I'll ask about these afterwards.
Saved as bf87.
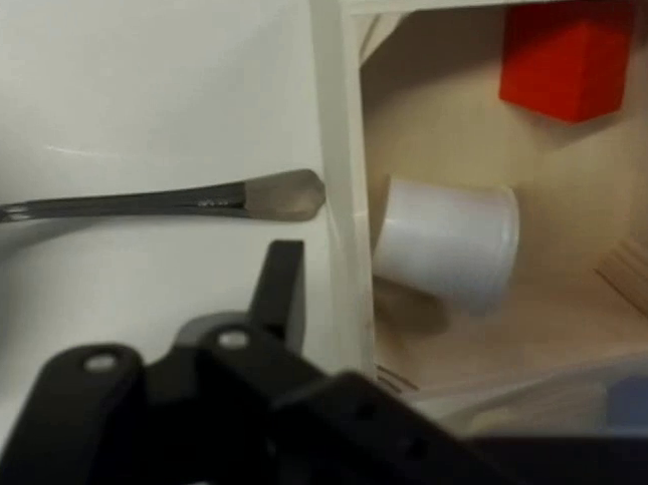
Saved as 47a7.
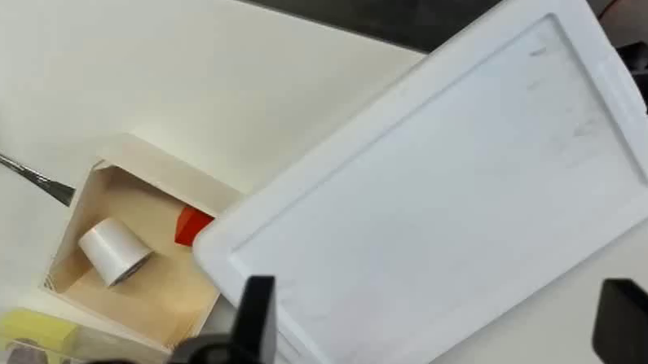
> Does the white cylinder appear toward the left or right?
Left
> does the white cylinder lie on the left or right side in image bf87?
Right
